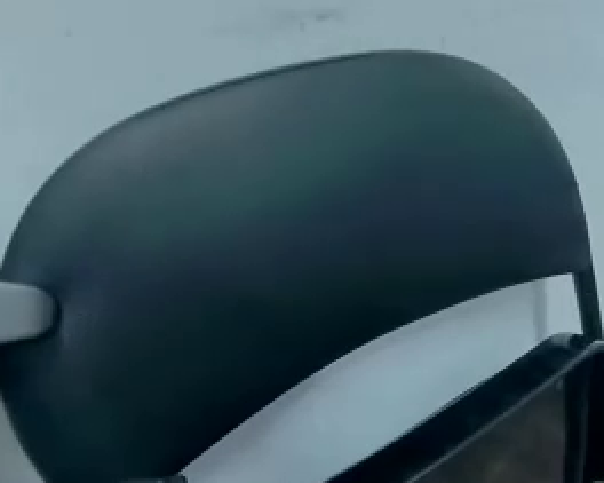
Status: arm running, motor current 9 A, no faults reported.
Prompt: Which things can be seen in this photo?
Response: A dark curved backrest, a pale rounded piece at the left edge, a dark straight-edged object at the lower right and a pale background.

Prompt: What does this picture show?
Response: It is a close view of a dark, smooth, curved backrest against a pale bluish-grey background, with part of a dark straight-edged object at the lower right.

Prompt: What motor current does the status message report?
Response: The status message reports a motor current of 9 A.

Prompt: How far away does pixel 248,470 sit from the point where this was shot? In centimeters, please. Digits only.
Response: 25

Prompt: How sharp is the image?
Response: The image is rather soft, with little fine detail.

